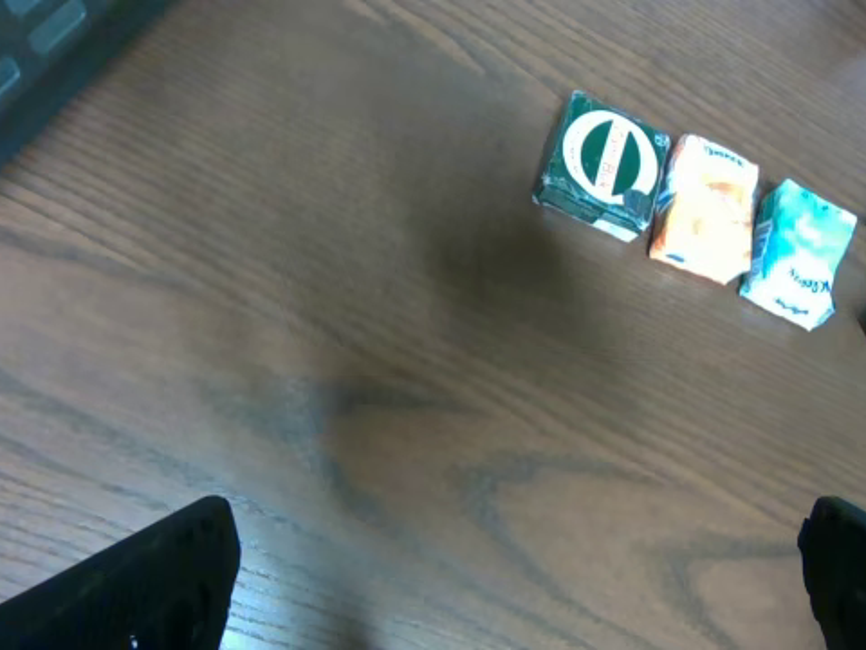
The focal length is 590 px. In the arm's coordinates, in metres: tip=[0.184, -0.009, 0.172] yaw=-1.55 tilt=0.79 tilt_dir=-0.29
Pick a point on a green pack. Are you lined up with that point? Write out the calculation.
Green pack: pixel (601, 177)
Going straight down, the gripper lands at: (392, 508)
Error right in the picture ≈ 0.095 m
Error up in the picture ≈ 0.167 m
Picture right, in the arm's axes = (cos(yaw), sin(yaw)) = (cos(-1.55), sin(-1.55)) = (0.021, -1.000)
Picture up, in the arm's axes = (-sin(yaw), cos(yaw)) = (1.000, 0.021)
Move = error right × picture right + error up × picture up = 0.095 × (0.021, -1.000) + 0.167 × (1.000, 0.021) = (0.169, -0.091) m
Target = tip + move = (0.184, -0.009) + (0.169, -0.091) = (0.353, -0.100) m
Length of the move = √(0.169² + (-0.091)²) = 0.192 m
Lined up (within 0.02 m)? 0.192 ≥ 0.02, so no
